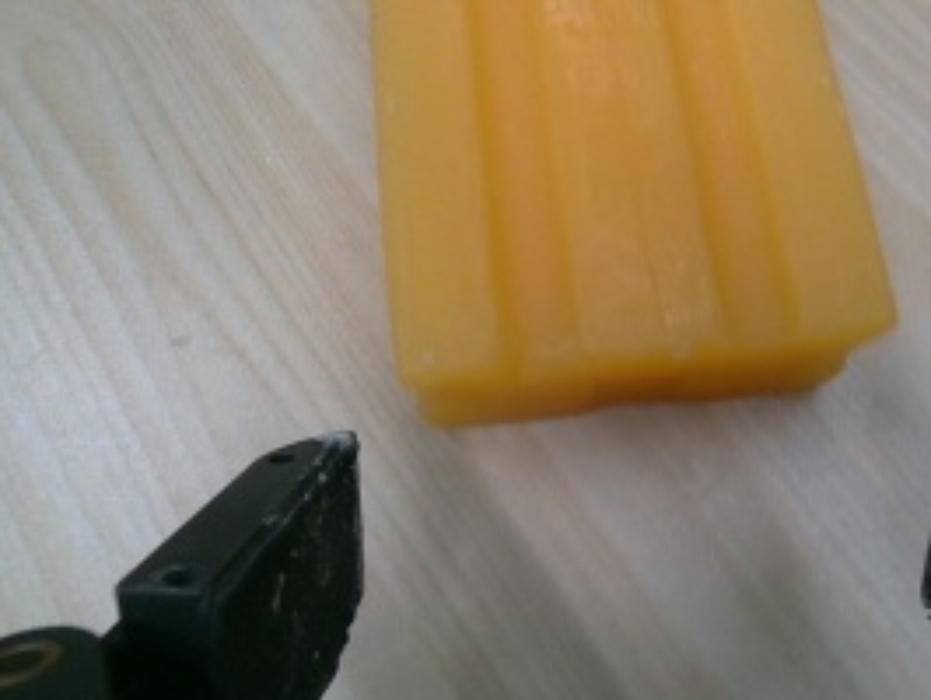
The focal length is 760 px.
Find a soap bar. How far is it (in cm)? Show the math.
Location: (635, 260)
Opposite edges: (381, 216), (859, 176)
Apparent span = sqrt((859 - 381)**2 + (216 - 176)**2) = 480 px
Real span ~ 6.9 cm
Depth = focal length * real span / apparent span = 760 * 6.9 / 480 = 10.9 cm
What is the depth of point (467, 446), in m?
0.130
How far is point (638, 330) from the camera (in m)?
0.104
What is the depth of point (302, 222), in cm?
14.1
